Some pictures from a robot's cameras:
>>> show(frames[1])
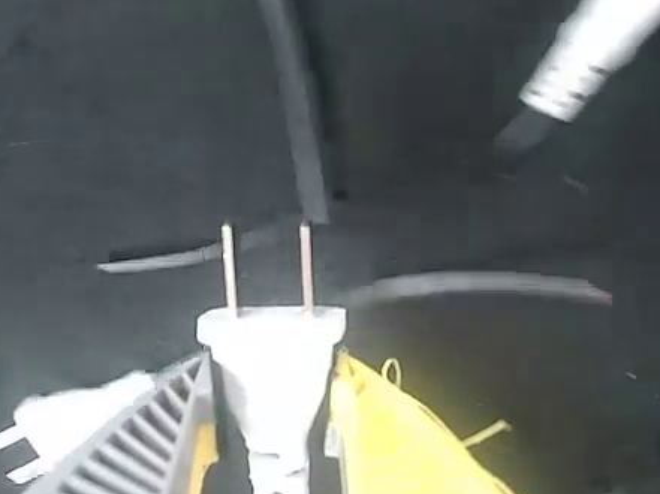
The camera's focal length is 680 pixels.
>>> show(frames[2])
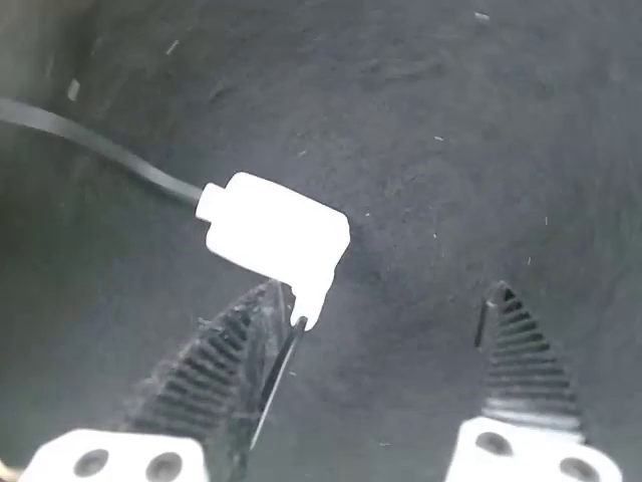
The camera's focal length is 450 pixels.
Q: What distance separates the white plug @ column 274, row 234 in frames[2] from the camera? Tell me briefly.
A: Roughly 16.4 cm.
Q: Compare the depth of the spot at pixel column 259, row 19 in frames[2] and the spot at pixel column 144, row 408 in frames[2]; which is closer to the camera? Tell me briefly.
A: Pretty sure it's the spot at pixel column 144, row 408 in frames[2].
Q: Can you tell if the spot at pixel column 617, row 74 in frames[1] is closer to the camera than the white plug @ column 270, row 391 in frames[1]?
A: no
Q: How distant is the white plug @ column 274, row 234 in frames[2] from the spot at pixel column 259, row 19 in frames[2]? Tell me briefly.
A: ~7.6 cm
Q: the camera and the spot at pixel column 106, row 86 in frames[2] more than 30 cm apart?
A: no
